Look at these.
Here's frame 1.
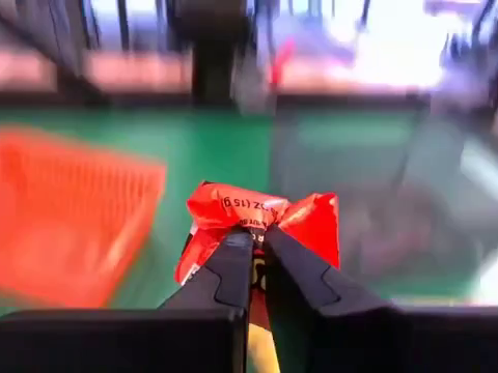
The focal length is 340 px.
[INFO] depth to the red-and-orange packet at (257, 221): 10.2 cm.
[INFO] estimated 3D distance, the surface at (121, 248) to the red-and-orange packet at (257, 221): 16.5 cm.
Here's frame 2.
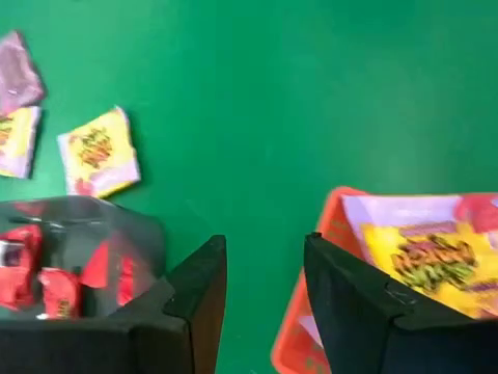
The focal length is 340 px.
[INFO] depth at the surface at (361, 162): 25.2 cm.
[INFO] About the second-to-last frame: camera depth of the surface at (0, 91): 45.8 cm.
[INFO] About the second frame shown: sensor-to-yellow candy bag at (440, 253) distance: 17.5 cm.
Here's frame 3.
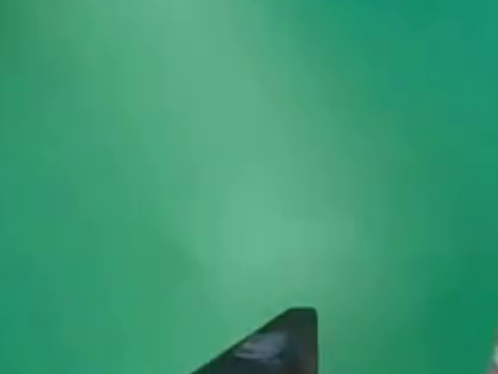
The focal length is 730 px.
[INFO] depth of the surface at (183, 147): 25.9 cm.
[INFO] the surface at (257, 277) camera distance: 24.5 cm.
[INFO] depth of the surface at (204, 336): 24.6 cm.
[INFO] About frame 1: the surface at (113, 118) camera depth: 46.6 cm.
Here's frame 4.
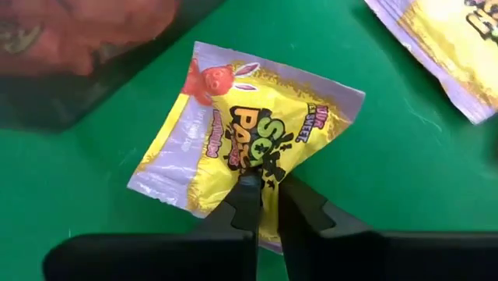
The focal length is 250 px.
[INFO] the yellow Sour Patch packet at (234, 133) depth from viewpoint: 10.5 cm.
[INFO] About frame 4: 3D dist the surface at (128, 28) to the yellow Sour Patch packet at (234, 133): 6.5 cm.
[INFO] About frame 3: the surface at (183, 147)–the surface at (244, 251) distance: 4.1 cm.
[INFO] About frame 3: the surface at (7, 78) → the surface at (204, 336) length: 11.3 cm.
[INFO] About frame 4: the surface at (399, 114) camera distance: 11.2 cm.
